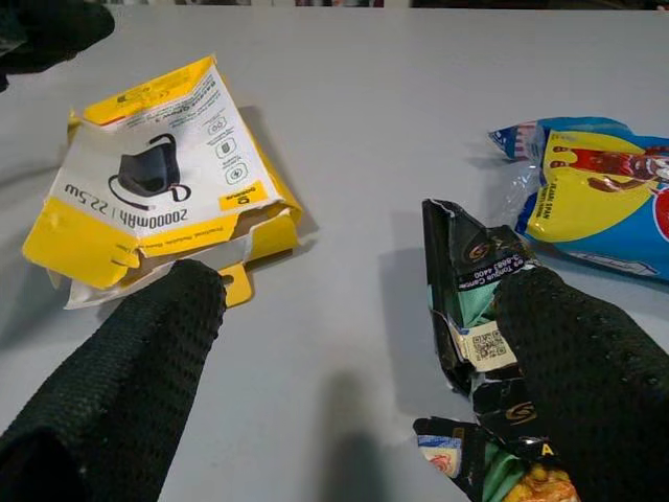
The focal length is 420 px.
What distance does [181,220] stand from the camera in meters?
0.204

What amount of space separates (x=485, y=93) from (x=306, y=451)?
0.327m

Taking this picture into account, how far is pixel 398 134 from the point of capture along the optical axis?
306 mm

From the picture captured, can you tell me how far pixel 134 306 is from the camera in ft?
0.245

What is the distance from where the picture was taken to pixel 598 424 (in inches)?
2.65

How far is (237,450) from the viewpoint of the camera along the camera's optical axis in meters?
0.138

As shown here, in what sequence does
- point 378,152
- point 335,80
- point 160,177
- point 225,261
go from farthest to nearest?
point 335,80
point 378,152
point 160,177
point 225,261

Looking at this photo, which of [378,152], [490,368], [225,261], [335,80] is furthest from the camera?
[335,80]

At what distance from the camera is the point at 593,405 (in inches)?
2.70

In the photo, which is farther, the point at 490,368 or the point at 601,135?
the point at 601,135

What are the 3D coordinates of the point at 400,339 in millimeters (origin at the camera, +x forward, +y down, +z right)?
(170, 38, 27)

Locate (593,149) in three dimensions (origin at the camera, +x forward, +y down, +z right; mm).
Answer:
(206, -48, 128)

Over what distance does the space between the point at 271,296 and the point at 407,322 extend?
0.062 m

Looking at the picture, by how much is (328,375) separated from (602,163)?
15.8 centimetres

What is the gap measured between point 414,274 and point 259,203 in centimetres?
8.2

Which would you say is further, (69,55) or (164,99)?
(164,99)

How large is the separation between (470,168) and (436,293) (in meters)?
0.138

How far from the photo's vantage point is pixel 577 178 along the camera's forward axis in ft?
0.613

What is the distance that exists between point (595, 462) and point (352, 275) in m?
0.137

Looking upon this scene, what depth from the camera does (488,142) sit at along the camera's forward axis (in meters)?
0.292

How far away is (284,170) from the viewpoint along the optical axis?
274mm

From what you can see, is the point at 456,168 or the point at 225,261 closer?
the point at 225,261

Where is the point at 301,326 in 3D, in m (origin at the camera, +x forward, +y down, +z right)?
(0.177, 0.034, -0.014)
